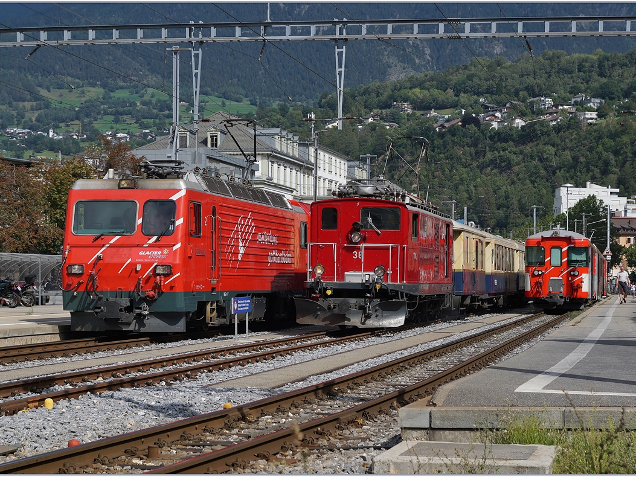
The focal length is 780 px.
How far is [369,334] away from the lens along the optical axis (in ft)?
67.1

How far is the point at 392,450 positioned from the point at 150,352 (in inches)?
403

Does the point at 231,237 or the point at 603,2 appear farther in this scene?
the point at 231,237

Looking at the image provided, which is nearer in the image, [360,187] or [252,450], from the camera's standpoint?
[252,450]

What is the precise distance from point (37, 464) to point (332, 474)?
241cm

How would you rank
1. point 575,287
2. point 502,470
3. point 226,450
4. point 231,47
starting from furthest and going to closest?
1. point 575,287
2. point 231,47
3. point 226,450
4. point 502,470

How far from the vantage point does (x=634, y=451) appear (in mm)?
6353

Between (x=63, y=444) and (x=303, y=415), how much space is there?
2.75 m

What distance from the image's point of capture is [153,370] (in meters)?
13.0

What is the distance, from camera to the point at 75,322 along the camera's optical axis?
17.1m

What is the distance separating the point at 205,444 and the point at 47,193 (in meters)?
34.8

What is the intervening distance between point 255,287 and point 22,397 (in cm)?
1034

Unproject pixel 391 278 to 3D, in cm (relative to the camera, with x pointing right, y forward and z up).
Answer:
(181, 1926, -99)

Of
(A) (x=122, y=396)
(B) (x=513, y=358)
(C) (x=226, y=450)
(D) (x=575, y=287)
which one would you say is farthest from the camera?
(D) (x=575, y=287)

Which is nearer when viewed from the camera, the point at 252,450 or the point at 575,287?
the point at 252,450

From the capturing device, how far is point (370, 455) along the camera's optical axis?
7.21 meters

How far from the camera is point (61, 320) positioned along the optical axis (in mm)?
20855

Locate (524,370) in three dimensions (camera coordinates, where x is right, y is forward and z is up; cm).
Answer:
(301, 1138, -192)

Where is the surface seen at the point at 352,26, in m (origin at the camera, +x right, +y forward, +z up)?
(0.93, 21.10, 5.70)

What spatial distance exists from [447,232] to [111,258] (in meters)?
11.3

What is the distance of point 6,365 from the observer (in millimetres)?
13748

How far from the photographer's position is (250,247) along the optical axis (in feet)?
65.6

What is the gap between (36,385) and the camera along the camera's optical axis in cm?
1089
